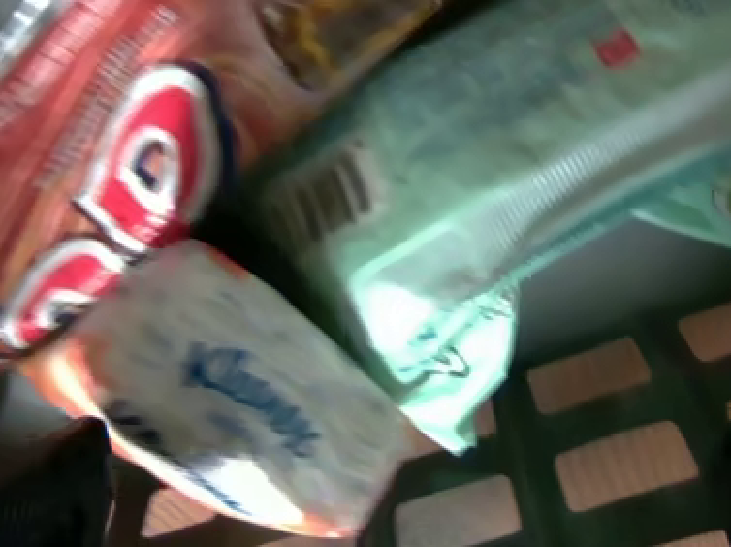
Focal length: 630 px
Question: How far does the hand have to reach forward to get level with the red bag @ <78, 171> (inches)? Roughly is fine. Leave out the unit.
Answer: 1

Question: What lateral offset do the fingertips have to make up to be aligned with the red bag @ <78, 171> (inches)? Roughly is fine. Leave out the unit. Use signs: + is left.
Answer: 2

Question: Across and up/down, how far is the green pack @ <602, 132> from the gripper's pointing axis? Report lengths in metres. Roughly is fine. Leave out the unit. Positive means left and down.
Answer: (-0.03, -0.04)

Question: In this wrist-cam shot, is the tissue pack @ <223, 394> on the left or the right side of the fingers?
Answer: left

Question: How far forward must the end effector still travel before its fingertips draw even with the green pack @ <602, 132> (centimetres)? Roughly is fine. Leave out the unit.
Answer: 2

